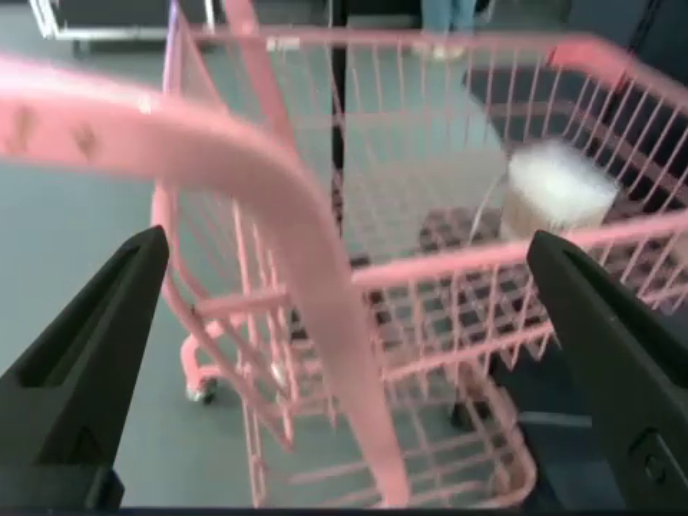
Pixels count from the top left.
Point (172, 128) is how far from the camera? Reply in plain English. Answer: Point (172, 128) lies at roughly 0.132 meters from the camera.
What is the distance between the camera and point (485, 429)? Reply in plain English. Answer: By my estimate, point (485, 429) is 0.864 meters from the camera.
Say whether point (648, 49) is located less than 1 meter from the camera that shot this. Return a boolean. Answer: true
